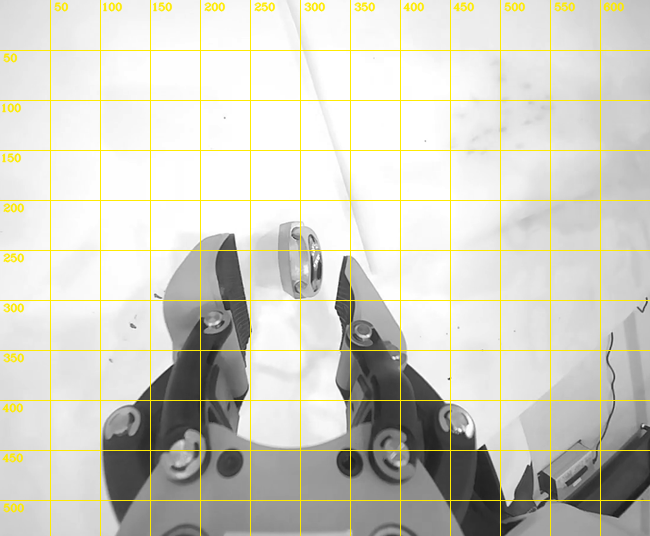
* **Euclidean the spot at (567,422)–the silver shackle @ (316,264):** 1.730 m.
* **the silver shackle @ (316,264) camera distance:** 0.137 m.
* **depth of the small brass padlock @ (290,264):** 0.159 m.
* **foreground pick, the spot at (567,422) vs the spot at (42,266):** The spot at (42,266).
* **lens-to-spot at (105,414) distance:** 0.163 m.
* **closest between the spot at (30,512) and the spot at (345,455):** The spot at (345,455).
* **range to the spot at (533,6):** 0.237 m.
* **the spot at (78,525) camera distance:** 0.164 m.
